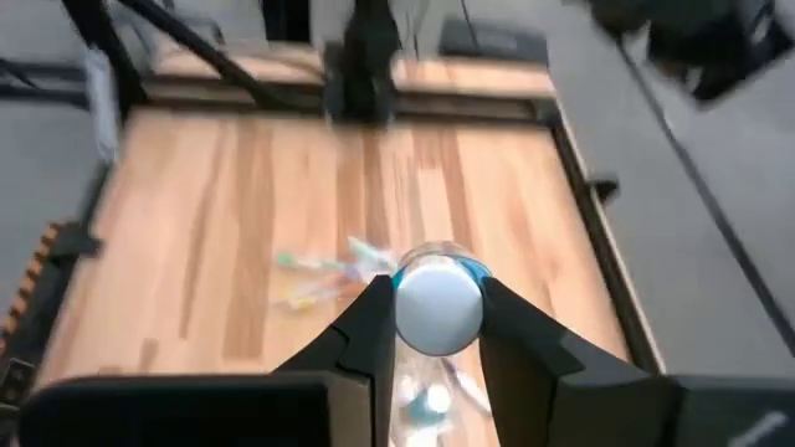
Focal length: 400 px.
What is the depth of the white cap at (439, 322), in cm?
9.6
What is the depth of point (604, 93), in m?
2.38
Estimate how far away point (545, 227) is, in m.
0.65
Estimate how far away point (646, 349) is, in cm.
54.6
